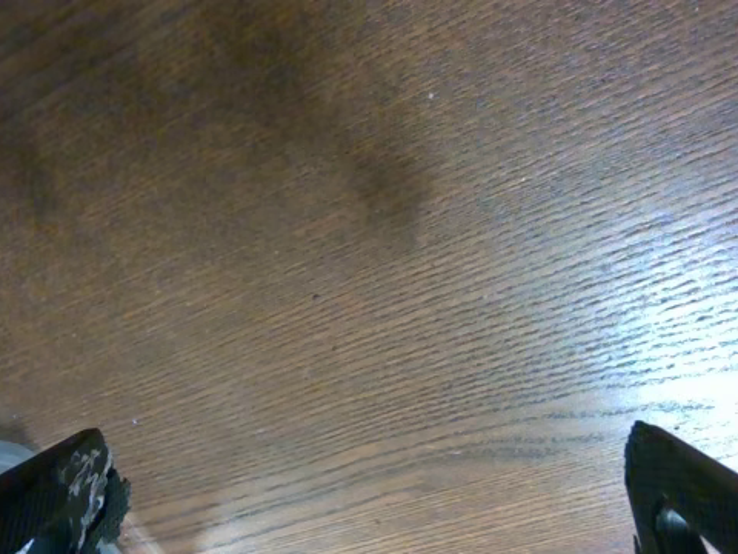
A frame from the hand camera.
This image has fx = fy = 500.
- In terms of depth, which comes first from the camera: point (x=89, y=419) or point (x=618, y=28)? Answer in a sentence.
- Point (x=618, y=28) is the nearer one.
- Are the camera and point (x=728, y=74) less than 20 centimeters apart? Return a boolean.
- True
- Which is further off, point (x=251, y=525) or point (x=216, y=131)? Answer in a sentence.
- Point (x=251, y=525) is further away.
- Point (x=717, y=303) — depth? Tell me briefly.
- Around 14.8 centimeters.
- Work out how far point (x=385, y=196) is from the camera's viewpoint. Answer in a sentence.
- It's 14.0 centimeters away.
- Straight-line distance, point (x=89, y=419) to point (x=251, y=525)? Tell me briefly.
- Looks like 7.4 centimeters.
